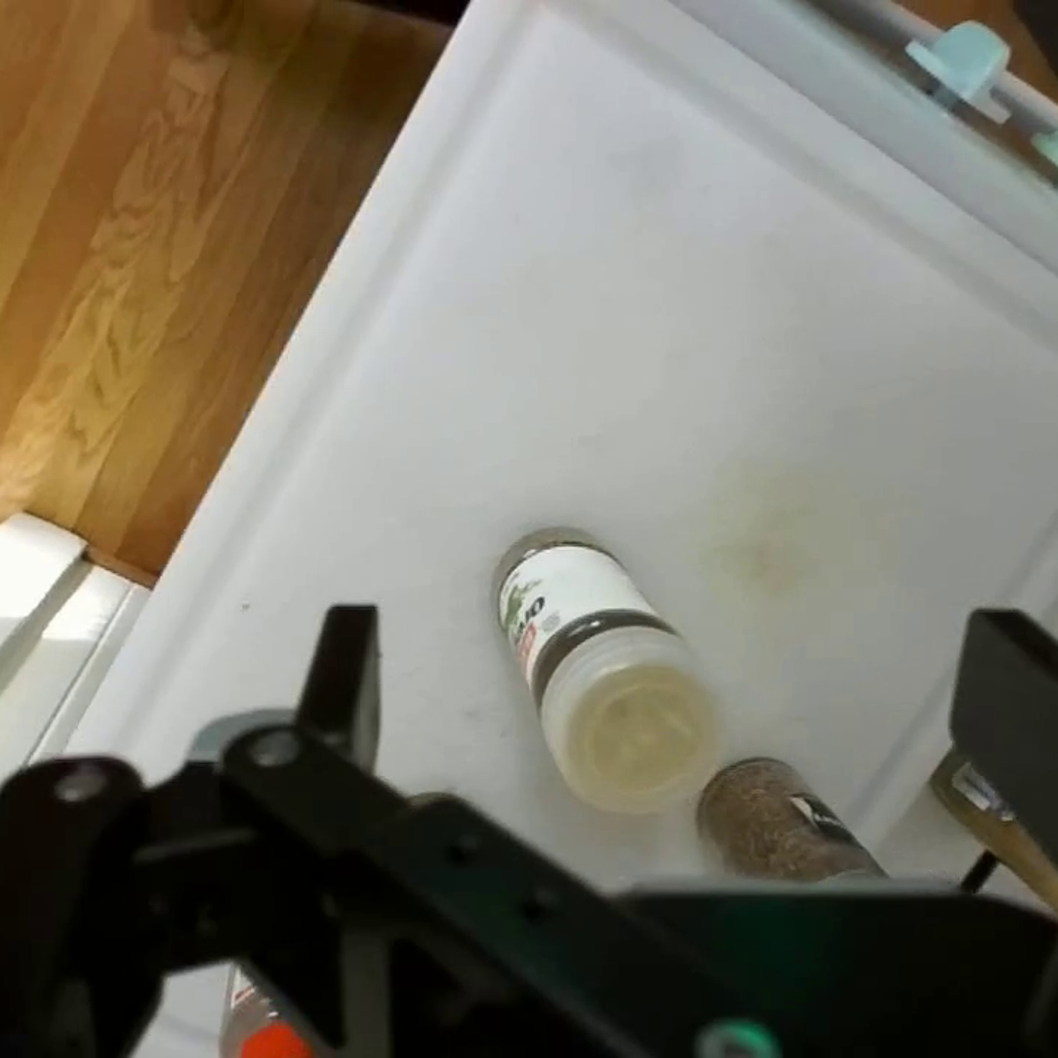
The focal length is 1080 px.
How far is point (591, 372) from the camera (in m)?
0.35
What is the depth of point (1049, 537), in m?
0.39
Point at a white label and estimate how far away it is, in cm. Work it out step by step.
Location: (567, 582)
Edge pixels: (506, 634), (621, 569)
Size in the image = √((621 − 506)² + (634 − 569)²) = 132 px
True size ≈ 4.0 cm
Depth = focal length × true size ÷ size in the image = 1080 × 4.0 ÷ 132 = 32.7 cm
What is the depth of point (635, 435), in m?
0.36
